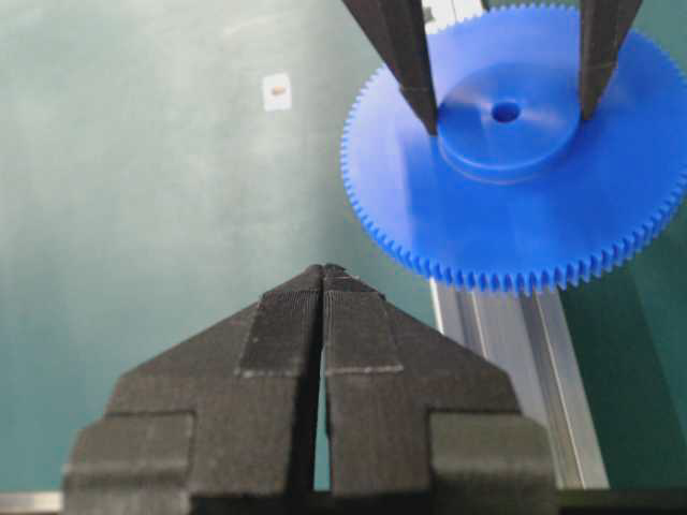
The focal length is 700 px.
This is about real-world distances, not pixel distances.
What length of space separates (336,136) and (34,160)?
210mm

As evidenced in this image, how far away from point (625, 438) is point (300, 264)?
0.625 feet

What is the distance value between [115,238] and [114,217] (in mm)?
17

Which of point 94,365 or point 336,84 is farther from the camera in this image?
point 336,84

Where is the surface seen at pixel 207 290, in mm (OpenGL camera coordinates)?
(-76, -13, -401)

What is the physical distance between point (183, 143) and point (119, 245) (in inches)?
3.24

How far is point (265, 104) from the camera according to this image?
0.466 metres

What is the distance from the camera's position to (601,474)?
1.006ft

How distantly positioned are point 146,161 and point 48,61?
14.4 cm

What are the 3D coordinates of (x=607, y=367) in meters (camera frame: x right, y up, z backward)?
(0.131, -0.049, -0.340)

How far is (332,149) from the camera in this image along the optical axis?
17.20 inches

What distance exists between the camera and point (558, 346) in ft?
1.102

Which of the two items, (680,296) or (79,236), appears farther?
(79,236)

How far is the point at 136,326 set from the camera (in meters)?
0.398

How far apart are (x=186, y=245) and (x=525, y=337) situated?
0.672ft

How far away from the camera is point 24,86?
51.8 centimetres

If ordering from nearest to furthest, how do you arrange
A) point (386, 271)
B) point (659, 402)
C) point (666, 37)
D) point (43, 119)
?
point (659, 402), point (386, 271), point (666, 37), point (43, 119)

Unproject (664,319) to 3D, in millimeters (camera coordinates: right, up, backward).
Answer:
(162, -26, -347)

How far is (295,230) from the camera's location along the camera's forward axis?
1.350ft

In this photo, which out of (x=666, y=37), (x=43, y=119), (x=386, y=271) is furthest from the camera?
(x=43, y=119)

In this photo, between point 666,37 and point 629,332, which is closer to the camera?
point 629,332

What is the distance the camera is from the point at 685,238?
0.366 metres

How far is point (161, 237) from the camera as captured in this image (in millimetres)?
426
